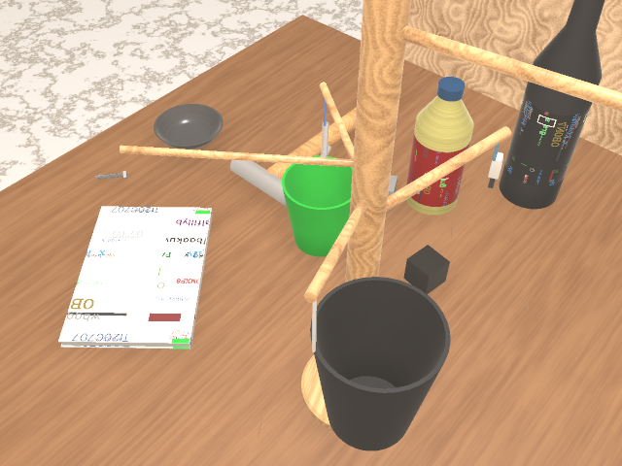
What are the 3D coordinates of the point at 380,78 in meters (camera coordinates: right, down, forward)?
(0.042, -0.093, 0.403)

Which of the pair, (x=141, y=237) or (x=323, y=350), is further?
(x=141, y=237)

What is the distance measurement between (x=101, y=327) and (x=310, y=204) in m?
0.286

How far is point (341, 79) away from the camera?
1073 millimetres

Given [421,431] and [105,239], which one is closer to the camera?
[421,431]

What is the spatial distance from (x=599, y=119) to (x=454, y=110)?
588 millimetres

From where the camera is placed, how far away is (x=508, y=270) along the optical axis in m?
0.803

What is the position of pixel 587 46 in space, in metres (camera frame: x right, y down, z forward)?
(0.295, -0.200, 0.720)

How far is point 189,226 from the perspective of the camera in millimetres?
835

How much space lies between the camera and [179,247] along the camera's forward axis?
2.663 ft

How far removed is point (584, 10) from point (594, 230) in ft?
0.928

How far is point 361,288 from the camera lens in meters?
0.474

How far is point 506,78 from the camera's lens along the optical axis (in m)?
1.306

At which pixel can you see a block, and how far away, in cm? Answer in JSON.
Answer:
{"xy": [427, 269], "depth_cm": 75.8}

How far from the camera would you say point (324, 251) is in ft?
2.651

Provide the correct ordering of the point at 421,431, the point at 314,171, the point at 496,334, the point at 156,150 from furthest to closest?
the point at 314,171 > the point at 496,334 > the point at 421,431 > the point at 156,150

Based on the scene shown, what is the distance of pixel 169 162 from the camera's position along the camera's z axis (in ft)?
3.064

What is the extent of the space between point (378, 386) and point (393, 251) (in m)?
0.311

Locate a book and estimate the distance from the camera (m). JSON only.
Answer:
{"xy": [140, 280], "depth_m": 0.777}
